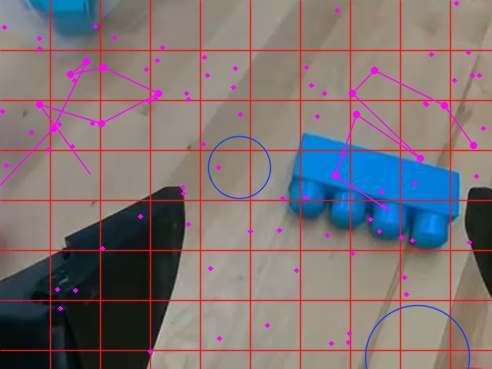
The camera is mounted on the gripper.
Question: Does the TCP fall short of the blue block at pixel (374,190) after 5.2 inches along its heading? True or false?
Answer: true

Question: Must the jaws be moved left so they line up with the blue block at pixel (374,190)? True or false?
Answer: false

